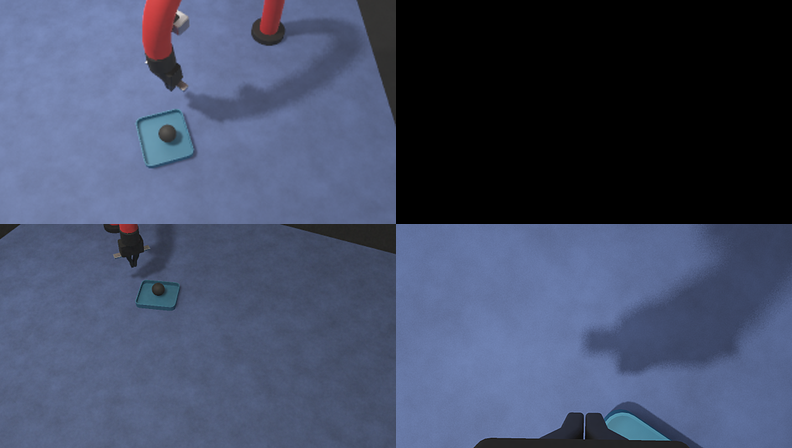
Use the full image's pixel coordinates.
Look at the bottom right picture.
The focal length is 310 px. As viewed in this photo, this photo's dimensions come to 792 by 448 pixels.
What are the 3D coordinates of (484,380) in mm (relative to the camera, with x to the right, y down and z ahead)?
(-84, 34, 235)

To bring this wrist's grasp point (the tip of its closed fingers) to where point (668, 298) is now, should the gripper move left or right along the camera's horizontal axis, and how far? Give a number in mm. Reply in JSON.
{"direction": "right", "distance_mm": 63}

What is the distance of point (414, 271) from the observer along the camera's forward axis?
0.242m

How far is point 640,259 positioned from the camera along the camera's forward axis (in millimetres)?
246

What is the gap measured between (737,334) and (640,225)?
0.377 ft

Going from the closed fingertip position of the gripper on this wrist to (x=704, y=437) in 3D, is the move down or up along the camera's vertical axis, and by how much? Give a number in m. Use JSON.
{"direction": "down", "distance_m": 0.031}

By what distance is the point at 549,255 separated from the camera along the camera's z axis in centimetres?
24.5

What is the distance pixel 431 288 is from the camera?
24.1 centimetres

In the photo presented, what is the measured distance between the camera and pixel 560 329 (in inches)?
9.44

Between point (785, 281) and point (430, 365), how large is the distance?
0.285 meters

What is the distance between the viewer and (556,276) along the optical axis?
0.798 ft

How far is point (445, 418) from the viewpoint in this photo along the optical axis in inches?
9.15

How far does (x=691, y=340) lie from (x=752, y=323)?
0.167ft

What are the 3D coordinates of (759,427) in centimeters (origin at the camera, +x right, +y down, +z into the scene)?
(12.6, 7.0, 23.5)

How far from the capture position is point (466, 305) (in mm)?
240

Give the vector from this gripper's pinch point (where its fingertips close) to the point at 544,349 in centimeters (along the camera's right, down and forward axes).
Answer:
(-3.3, -3.5, 8.6)

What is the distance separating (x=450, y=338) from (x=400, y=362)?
0.137 ft

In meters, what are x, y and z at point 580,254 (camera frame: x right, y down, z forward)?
(-0.011, -0.065, 0.245)

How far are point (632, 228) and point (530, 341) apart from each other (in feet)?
0.397

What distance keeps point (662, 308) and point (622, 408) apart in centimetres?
8.4

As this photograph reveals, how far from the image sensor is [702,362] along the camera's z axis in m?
0.239

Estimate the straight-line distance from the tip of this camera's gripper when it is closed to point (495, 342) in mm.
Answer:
118
